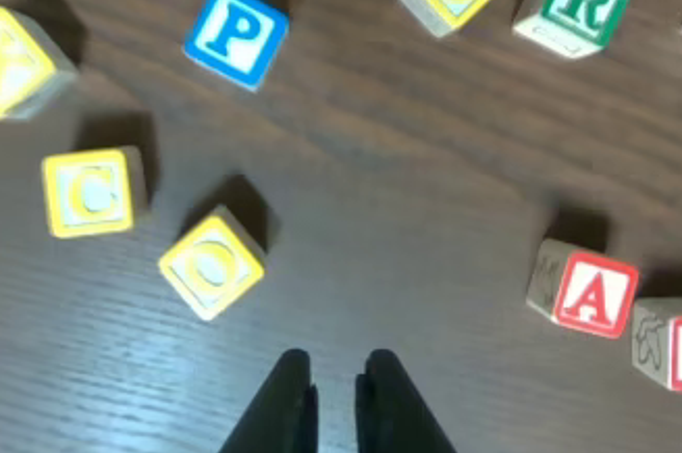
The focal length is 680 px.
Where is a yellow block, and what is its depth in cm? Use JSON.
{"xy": [213, 271], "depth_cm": 25.4}
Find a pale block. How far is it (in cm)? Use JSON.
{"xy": [583, 283], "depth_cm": 26.5}
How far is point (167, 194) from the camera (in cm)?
28.2
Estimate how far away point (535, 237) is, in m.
0.294
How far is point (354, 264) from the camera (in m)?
0.288
